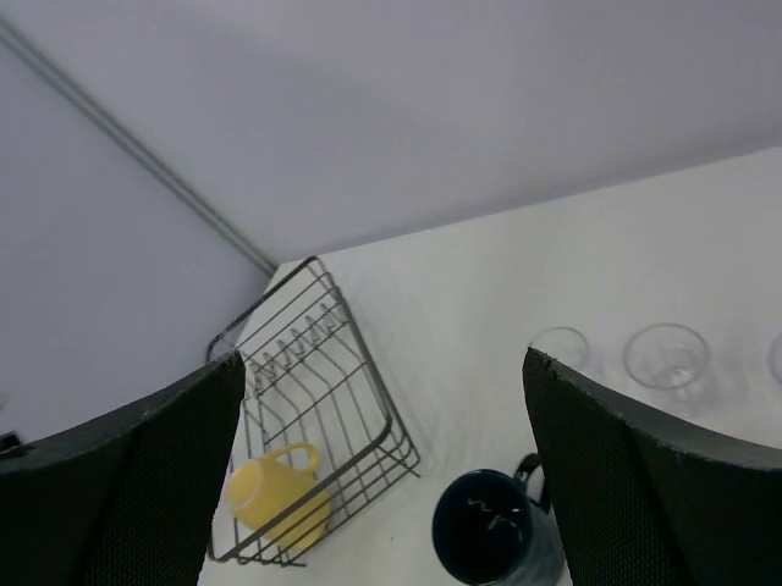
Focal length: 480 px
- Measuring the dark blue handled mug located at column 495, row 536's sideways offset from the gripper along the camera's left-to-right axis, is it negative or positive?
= positive
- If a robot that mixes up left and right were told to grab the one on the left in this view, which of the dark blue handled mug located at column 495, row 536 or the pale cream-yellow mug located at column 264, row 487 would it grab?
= the dark blue handled mug
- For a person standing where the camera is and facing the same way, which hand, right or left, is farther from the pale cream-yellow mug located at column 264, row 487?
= right
